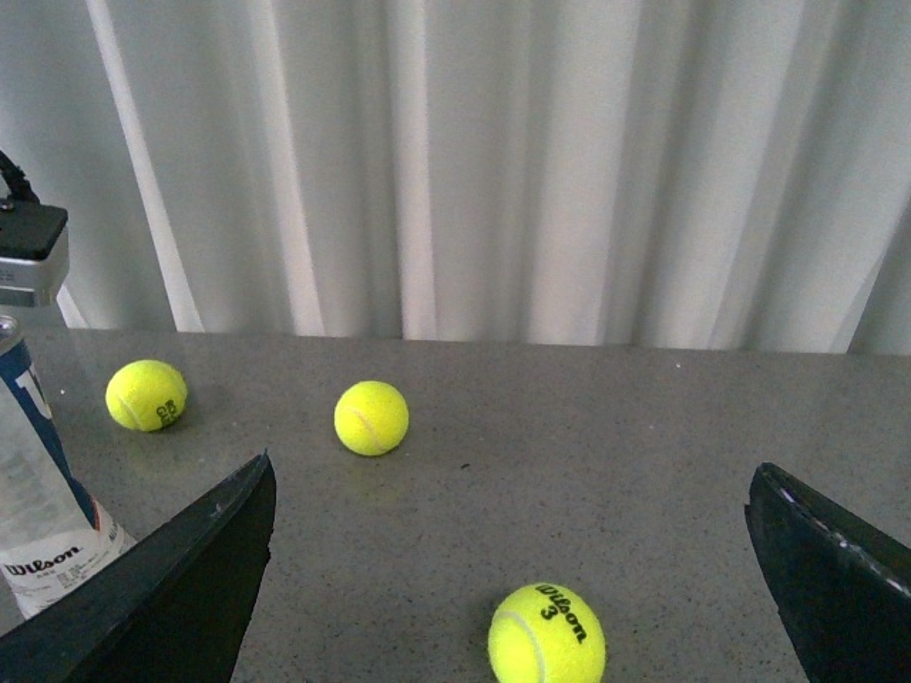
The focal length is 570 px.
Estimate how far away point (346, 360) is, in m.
0.69
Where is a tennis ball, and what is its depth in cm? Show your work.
Location: (545, 639)
Edges: (490, 633), (601, 633)
Span in the image = 601 − 490 = 111 px
Physical span ≈ 6.4 cm
Distance = focal length × physical span / span in the image = 570 × 6.4 / 111 = 32.9 cm
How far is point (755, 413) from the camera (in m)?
0.60
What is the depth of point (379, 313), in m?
0.76
